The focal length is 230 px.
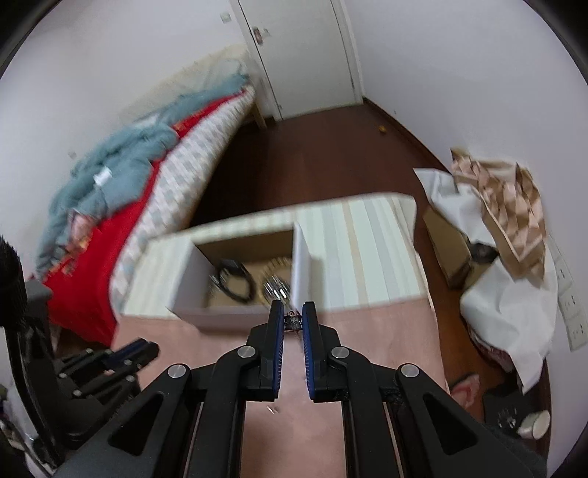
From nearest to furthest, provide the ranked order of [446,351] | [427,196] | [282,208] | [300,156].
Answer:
[446,351] → [427,196] → [282,208] → [300,156]

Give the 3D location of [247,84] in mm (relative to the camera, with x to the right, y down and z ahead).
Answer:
(-387, -1434, 1559)

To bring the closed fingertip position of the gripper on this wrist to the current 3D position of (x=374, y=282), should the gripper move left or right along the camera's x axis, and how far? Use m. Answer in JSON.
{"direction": "right", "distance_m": 0.112}

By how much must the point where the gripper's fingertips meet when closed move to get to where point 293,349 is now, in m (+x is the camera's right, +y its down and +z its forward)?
(0.000, 0.090, 0.139)

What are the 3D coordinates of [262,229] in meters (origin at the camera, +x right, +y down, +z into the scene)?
(-0.042, -0.028, 0.316)

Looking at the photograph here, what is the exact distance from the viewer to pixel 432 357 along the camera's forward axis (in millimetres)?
210

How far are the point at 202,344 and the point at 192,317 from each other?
5.7cm

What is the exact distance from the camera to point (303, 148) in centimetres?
152.8

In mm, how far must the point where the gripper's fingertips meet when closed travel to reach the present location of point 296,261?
133

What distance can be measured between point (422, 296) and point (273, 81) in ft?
7.514

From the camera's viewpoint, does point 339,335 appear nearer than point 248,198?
Yes

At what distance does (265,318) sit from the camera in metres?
0.253

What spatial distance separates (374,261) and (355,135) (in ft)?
4.934

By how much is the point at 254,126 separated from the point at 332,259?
2.276 meters

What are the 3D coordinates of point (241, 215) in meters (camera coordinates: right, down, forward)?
(-0.282, -0.188, 1.217)

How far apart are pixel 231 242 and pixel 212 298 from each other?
0.100 m

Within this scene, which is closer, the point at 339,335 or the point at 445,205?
the point at 339,335

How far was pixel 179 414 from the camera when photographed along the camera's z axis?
4.5cm

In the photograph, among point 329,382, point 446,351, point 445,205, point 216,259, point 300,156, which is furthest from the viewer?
point 300,156

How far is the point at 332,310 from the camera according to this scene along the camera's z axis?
28.8 cm

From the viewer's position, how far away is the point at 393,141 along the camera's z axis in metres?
1.335

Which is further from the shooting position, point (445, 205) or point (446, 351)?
point (445, 205)

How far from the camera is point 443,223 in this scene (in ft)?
2.076

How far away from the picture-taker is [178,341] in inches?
12.39

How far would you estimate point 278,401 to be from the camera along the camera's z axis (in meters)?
0.229

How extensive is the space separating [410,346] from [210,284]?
1.049ft

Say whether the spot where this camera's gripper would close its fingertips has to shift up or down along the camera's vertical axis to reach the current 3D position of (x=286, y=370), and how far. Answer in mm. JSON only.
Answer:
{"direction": "down", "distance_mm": 113}
